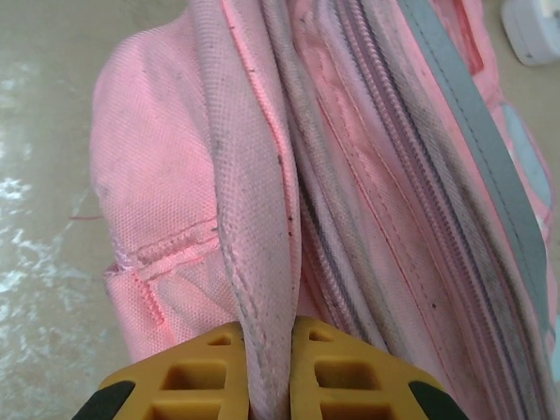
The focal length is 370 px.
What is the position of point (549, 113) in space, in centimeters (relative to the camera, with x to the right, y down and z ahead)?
(32.1, -11.5, 43.7)

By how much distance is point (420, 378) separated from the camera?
0.065m

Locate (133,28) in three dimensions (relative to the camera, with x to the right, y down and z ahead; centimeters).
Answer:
(-12.5, -15.5, 30.8)

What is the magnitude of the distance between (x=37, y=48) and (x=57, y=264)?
173mm

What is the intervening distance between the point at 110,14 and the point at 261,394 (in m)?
0.341

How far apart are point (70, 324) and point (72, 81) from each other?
0.191m

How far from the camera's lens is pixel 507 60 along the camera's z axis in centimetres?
42.1

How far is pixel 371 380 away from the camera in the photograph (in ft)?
0.230

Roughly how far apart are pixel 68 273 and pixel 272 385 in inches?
10.37

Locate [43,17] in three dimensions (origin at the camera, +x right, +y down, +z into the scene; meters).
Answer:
(-0.192, -0.156, 0.289)

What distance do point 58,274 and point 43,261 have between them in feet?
0.048

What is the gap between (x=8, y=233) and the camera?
26.5 centimetres

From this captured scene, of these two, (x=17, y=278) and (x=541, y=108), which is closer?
(x=17, y=278)

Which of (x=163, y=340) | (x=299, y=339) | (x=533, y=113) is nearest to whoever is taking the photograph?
(x=299, y=339)

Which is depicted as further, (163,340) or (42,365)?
(42,365)

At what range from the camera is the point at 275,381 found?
0.066 meters

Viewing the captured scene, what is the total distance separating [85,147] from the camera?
0.288 meters

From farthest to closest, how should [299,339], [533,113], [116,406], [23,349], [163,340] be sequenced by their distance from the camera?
1. [533,113]
2. [23,349]
3. [163,340]
4. [299,339]
5. [116,406]

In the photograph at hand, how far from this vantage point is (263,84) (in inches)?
3.44

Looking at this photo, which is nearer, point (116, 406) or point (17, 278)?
point (116, 406)

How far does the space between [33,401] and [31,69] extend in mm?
251

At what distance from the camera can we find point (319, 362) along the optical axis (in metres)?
0.071

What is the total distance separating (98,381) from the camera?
27.3cm
